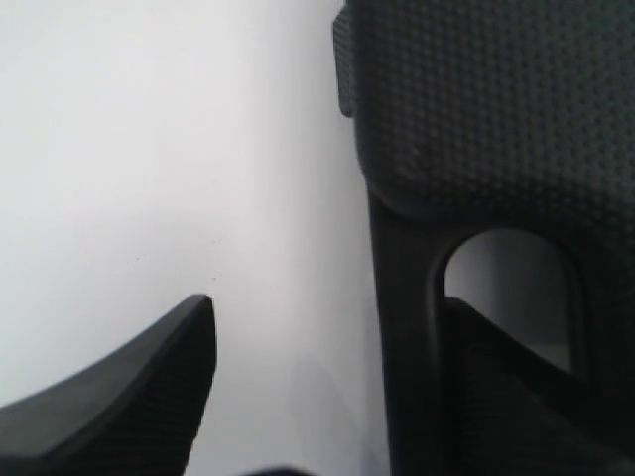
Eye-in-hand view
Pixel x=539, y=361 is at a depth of 86 millimetres.
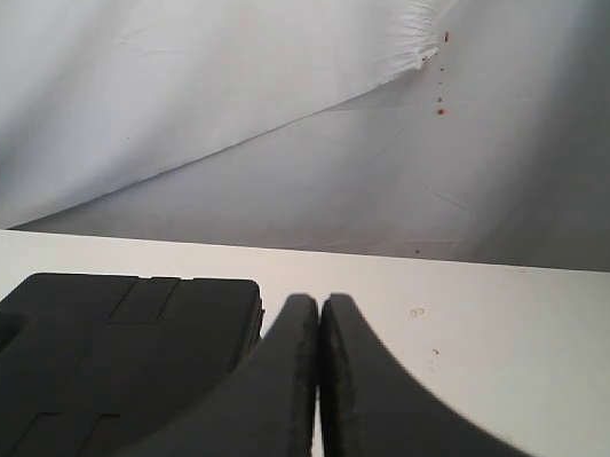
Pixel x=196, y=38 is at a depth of 841 millimetres.
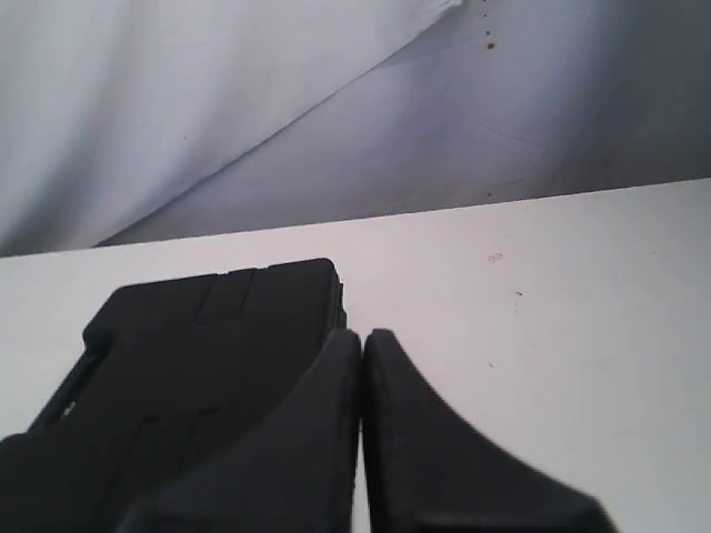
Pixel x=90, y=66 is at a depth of 827 millimetres.
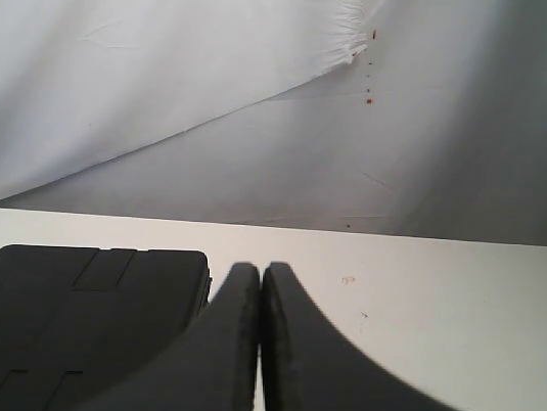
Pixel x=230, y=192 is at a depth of 953 millimetres.
